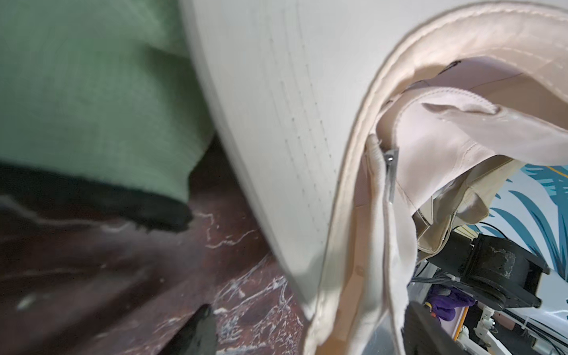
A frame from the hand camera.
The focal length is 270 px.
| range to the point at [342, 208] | 9.2 cm |
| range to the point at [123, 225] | 8.9 cm |
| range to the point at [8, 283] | 7.4 cm |
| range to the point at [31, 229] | 7.3 cm |
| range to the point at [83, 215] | 8.0 cm |
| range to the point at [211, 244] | 11.6 cm |
